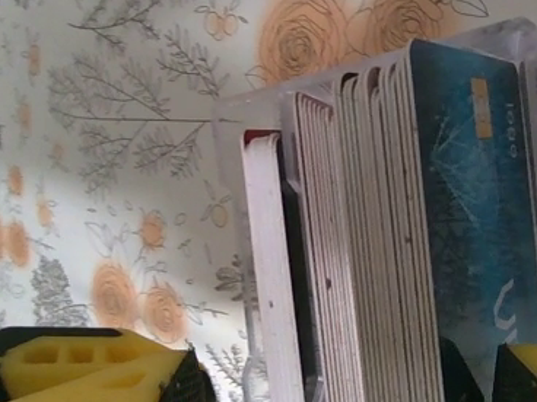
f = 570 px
Input: I want to know the distance between the gripper fingertips and the blue card printed VIP.
1. 1.4 inches
2. 2.9 inches
Output: 1
